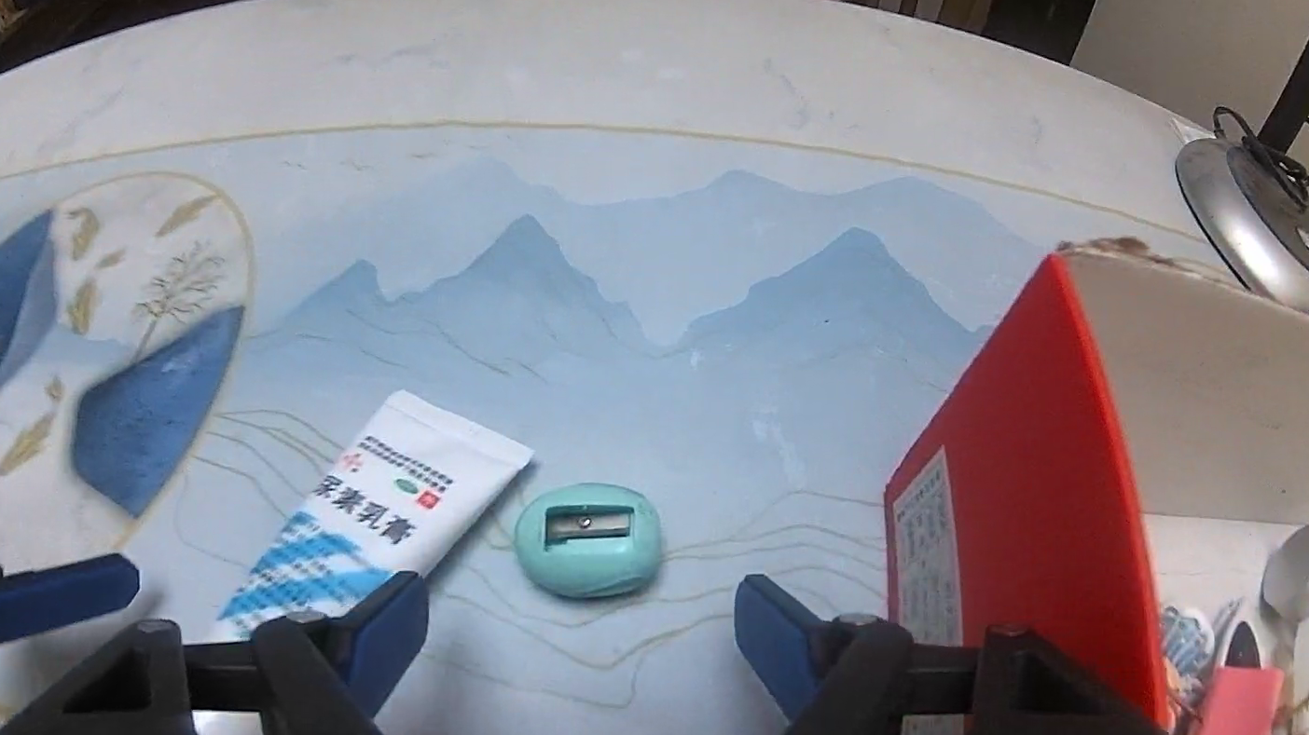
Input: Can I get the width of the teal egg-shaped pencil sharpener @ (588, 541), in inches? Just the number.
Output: 1.6
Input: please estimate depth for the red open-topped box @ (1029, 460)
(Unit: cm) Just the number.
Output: 11.9
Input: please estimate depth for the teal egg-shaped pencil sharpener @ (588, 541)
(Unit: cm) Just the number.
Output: 18.2
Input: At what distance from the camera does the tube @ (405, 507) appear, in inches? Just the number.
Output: 7.4
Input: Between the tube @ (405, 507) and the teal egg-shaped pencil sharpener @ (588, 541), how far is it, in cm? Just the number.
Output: 5.2
